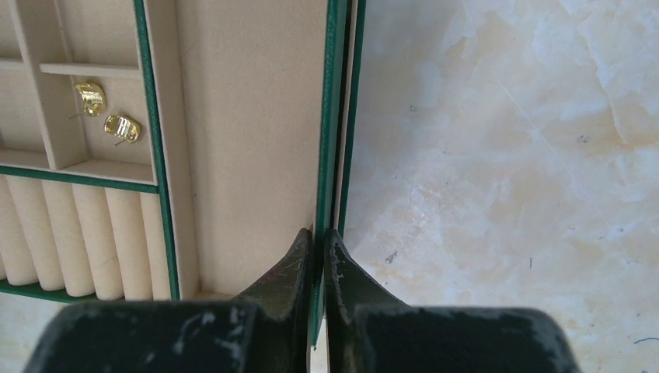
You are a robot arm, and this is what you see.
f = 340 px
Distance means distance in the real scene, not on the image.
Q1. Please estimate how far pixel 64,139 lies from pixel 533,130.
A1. distance from pixel 64,139 to pixel 533,130 is roughly 24.4 centimetres

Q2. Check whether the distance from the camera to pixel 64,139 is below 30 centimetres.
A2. yes

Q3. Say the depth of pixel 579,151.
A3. Relative to the camera, pixel 579,151 sits at a depth of 19.6 centimetres.

